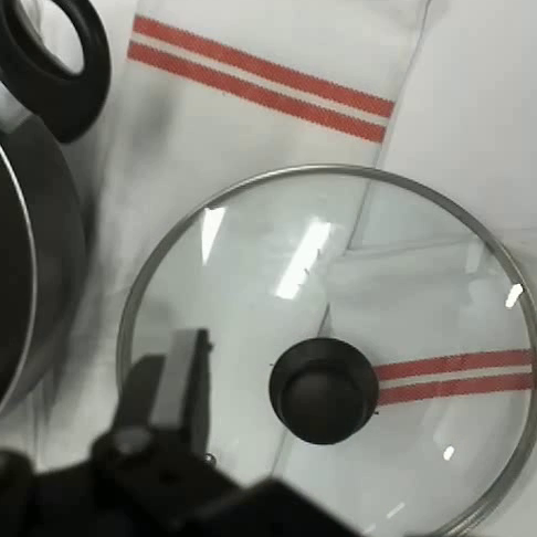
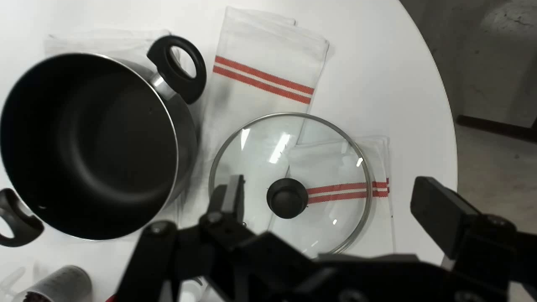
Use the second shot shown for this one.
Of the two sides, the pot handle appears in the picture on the left.
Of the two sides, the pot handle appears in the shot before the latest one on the left.
